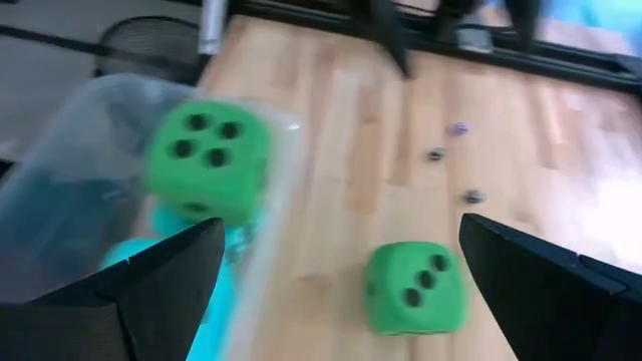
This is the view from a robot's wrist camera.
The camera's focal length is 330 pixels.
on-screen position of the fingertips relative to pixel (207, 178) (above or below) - Below
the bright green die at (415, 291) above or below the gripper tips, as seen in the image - Below
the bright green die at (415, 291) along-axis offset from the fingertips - 5 inches
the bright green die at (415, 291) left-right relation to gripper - Right
